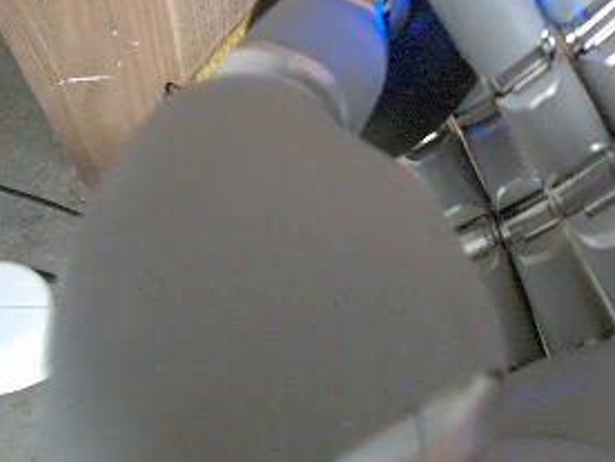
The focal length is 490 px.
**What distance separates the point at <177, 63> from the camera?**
0.459 m

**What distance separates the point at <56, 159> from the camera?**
1.110 m

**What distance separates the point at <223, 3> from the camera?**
0.406 m

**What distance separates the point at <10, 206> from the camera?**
1.033 m

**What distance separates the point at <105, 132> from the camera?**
0.532 m

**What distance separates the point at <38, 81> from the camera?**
0.473 m

